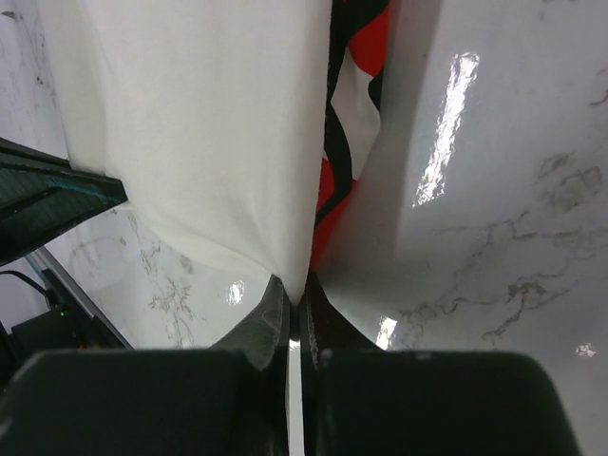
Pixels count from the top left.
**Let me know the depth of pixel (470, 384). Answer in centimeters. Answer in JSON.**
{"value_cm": 3.3}

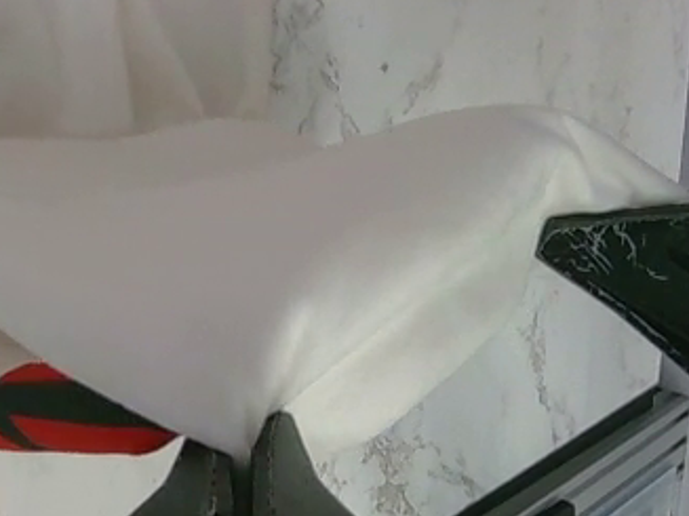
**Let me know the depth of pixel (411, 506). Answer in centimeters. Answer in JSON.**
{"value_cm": 54.2}

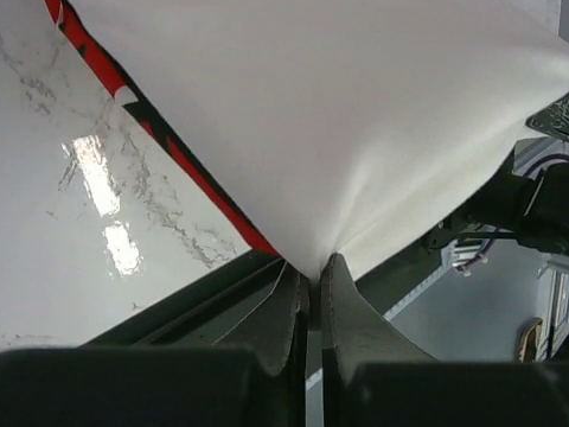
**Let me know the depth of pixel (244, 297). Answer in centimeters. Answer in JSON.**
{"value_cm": 35.1}

